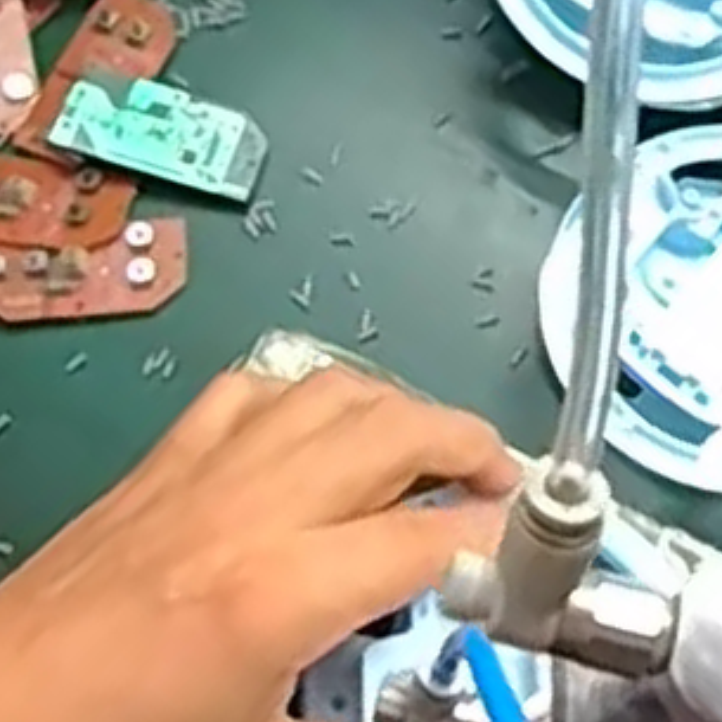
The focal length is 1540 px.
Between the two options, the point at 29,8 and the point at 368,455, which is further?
the point at 29,8

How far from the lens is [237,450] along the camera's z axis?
0.370m

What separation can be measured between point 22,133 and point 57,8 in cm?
4.4

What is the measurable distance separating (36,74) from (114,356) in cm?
9.5

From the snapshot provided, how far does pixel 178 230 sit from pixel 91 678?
0.532 feet

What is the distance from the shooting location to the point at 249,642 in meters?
0.339

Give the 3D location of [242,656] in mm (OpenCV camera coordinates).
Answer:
(-25, 63, 339)

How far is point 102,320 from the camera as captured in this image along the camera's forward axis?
45.9 centimetres

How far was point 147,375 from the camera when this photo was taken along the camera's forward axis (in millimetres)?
453

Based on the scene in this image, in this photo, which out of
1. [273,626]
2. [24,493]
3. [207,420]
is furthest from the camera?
[24,493]

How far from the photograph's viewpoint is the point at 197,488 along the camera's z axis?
363mm

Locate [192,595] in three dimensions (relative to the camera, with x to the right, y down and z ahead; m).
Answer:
(-0.036, 0.050, 0.342)

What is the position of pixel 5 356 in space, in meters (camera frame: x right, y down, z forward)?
(-0.101, -0.002, 0.457)

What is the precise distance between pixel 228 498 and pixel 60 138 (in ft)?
0.513

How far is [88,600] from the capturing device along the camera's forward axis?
0.351 meters

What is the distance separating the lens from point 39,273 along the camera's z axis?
459 mm

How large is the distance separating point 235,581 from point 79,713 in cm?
4.2

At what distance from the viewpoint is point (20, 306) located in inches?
18.03

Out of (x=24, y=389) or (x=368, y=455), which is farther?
(x=24, y=389)

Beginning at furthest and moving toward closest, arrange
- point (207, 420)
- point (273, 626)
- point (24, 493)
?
1. point (24, 493)
2. point (207, 420)
3. point (273, 626)

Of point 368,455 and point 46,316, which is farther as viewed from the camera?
point 46,316

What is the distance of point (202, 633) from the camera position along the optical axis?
34.1 centimetres

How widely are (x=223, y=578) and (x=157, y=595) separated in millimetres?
15
